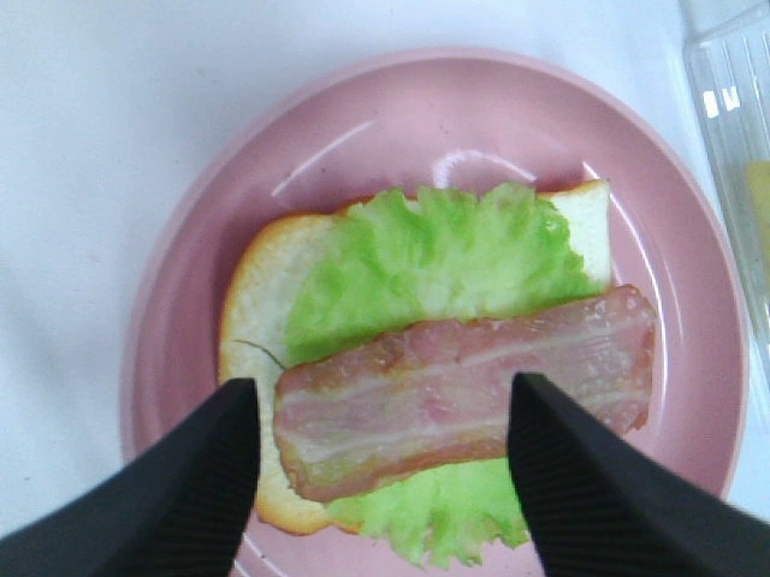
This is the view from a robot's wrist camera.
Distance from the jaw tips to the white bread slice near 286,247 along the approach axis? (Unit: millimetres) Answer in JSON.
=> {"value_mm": 58}
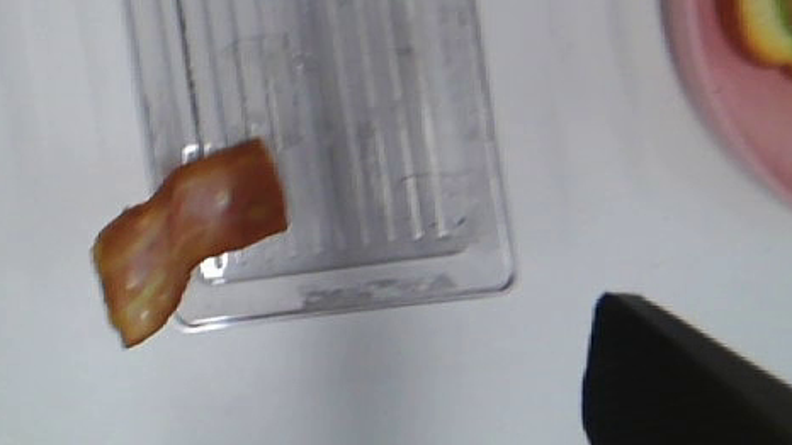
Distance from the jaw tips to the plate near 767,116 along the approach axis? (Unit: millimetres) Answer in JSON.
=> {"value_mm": 229}
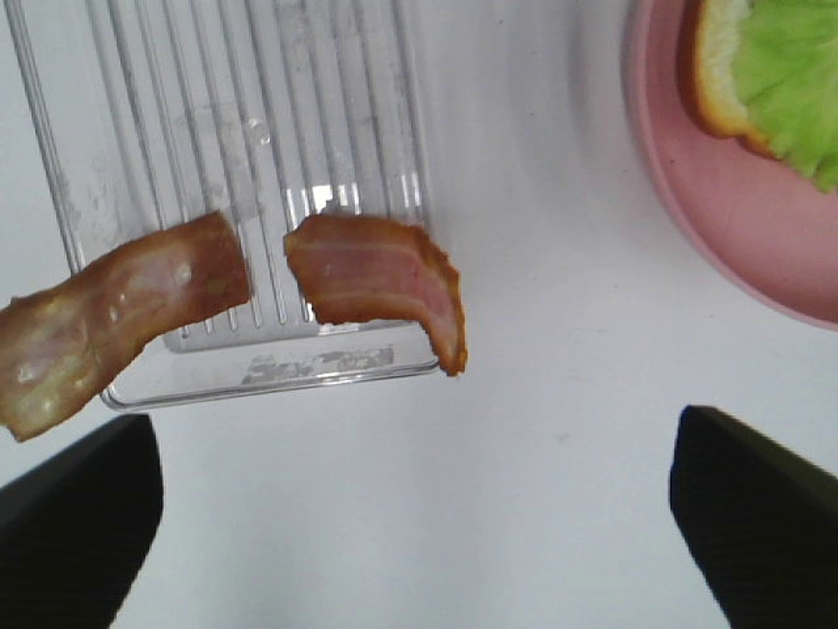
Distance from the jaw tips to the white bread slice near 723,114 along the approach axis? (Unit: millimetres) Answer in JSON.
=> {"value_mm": 157}
